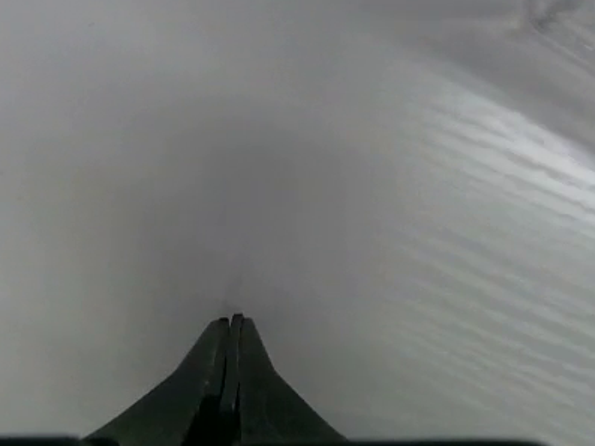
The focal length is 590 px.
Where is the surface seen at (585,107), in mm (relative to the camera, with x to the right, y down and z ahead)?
(64, -26, 139)

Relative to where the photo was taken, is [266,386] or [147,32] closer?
[266,386]

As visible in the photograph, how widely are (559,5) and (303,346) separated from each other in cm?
9.8

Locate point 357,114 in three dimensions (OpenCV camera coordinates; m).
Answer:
(0.014, -0.026, 0.144)

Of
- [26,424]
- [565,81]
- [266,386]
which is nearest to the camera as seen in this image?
[266,386]

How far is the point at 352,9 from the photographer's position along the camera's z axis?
0.142 m

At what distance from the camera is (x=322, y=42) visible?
143 millimetres

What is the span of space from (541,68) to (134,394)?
0.427 feet

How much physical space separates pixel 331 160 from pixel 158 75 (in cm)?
4.9

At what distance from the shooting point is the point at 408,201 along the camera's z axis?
0.145 metres

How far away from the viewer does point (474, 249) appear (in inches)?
5.68

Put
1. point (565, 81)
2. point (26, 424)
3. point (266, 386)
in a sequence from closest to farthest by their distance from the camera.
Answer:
point (266, 386) → point (565, 81) → point (26, 424)

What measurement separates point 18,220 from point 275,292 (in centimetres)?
7.3

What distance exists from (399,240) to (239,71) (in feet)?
0.186

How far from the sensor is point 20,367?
16.1 cm

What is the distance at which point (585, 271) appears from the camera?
0.466 feet

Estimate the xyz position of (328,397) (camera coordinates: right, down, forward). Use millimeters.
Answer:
(8, 45, 152)

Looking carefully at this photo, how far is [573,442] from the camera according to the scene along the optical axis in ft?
0.478

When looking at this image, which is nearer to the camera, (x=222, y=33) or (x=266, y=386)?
(x=266, y=386)

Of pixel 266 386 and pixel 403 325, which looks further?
pixel 403 325

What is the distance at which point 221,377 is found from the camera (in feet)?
0.329

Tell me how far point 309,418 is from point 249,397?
1.2 centimetres

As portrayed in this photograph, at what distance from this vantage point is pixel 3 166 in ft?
0.509
